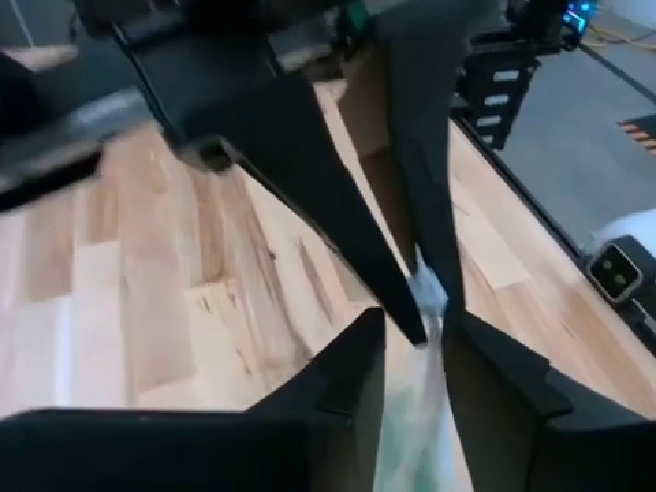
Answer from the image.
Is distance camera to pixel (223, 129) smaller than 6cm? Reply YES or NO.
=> NO.
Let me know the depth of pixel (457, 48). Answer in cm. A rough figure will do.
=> 10
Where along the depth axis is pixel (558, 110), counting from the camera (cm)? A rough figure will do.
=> 193
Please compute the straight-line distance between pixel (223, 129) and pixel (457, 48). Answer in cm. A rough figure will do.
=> 5
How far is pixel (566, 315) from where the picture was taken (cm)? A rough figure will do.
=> 38
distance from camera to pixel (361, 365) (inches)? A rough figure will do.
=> 3
